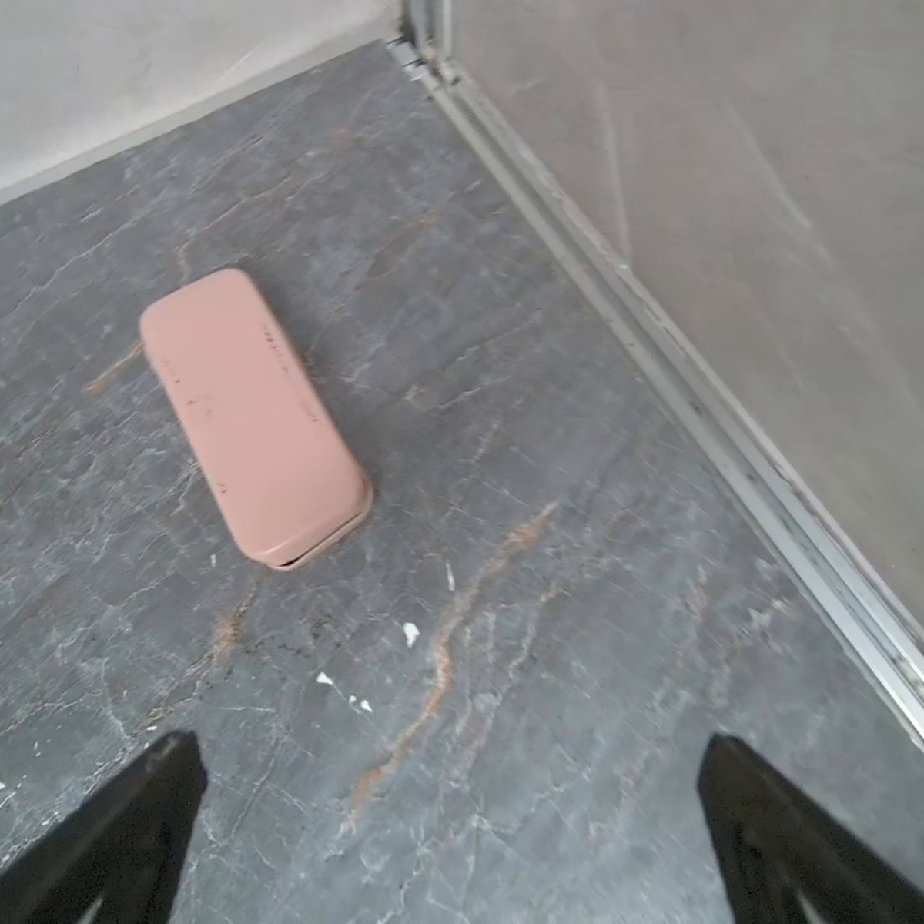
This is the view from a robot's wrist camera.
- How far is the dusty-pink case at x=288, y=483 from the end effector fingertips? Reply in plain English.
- From the end effector fingertips to the dusty-pink case at x=288, y=483 it is 19.6 cm.
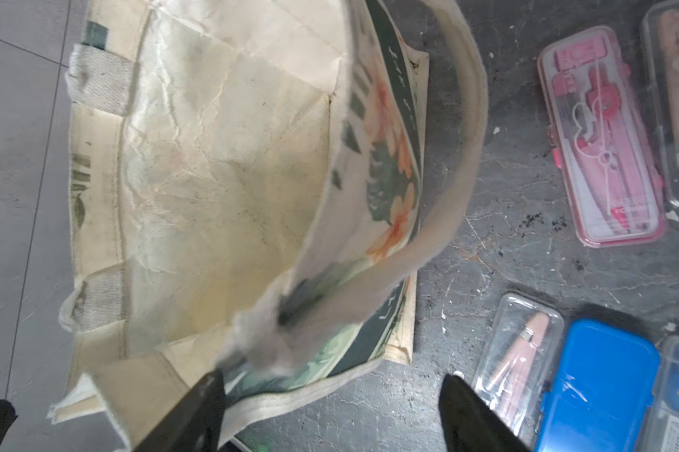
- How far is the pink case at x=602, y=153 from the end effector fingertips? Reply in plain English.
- From the end effector fingertips to the pink case at x=602, y=153 it is 27.0 cm.
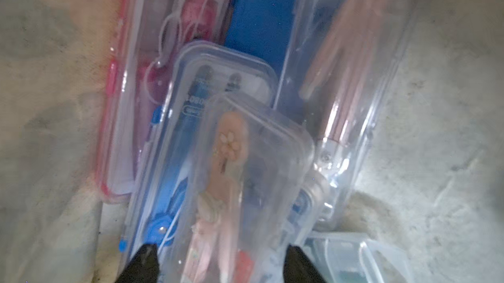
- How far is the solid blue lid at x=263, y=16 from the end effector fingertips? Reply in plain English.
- From the end effector fingertips to the solid blue lid at x=263, y=16 it is 10.6 cm.
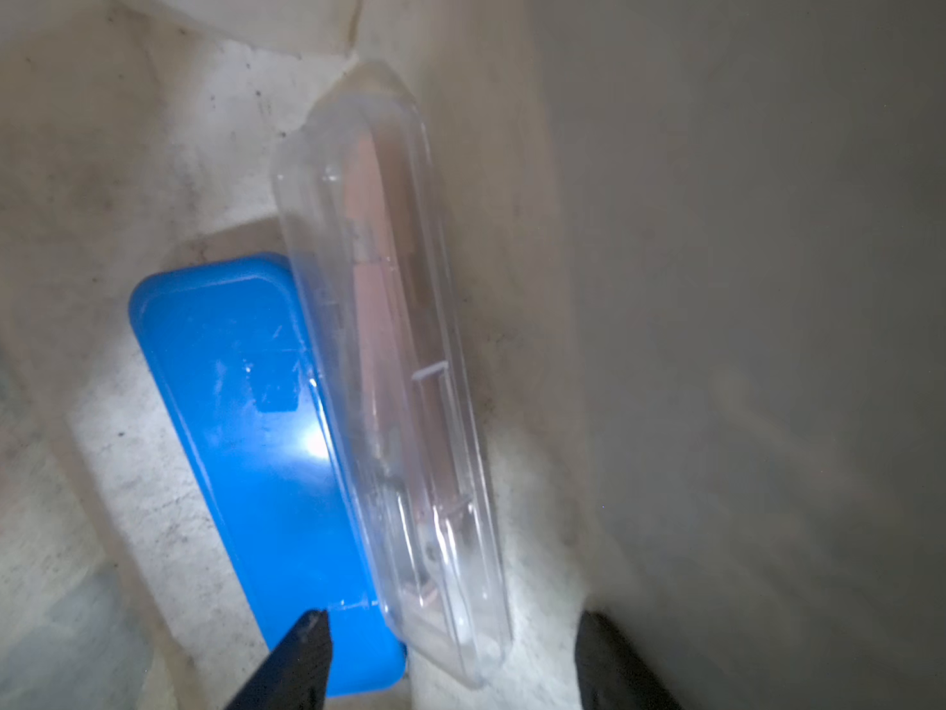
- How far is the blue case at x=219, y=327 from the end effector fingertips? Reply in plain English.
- From the end effector fingertips to the blue case at x=219, y=327 it is 9.3 cm.
